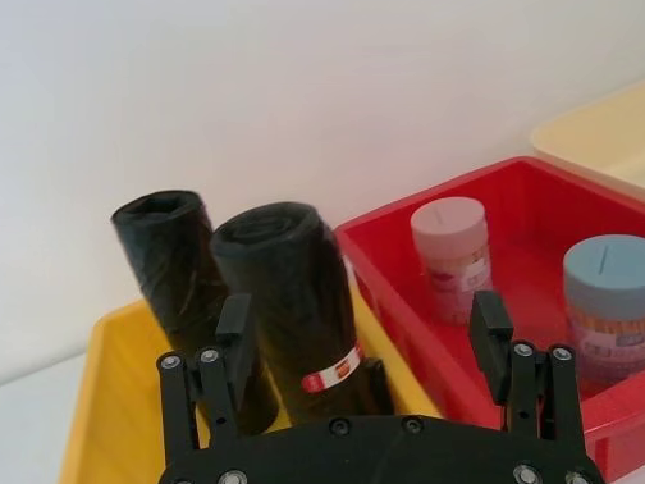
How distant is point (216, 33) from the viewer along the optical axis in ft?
1.295

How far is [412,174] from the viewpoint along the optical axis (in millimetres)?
492

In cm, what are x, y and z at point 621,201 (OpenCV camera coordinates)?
(18.9, -2.6, 30.9)

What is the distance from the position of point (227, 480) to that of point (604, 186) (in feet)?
1.063

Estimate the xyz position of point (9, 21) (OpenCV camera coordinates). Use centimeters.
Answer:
(-21.2, -14.9, 35.6)

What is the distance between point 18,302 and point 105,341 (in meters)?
0.137

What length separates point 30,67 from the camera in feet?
1.212

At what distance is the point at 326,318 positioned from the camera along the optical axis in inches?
8.12

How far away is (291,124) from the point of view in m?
0.439

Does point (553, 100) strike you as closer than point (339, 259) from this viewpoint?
No

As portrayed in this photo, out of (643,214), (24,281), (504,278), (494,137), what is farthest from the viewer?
(494,137)

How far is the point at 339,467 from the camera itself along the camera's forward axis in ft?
0.352

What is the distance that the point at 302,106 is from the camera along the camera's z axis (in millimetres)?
436

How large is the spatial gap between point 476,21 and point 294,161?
20.6 cm

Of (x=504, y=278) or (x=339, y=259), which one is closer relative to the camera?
(x=339, y=259)

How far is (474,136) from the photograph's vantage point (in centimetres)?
49.5

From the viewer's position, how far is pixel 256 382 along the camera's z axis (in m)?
0.300

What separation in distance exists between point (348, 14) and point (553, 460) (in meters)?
0.389

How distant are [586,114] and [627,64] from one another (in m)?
0.099

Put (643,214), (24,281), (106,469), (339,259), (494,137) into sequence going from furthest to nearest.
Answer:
(494,137)
(24,281)
(643,214)
(106,469)
(339,259)

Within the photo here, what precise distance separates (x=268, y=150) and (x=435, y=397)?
0.893 feet

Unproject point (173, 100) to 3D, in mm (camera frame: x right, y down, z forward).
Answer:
(-116, -111, 405)

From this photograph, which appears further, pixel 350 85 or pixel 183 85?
pixel 350 85
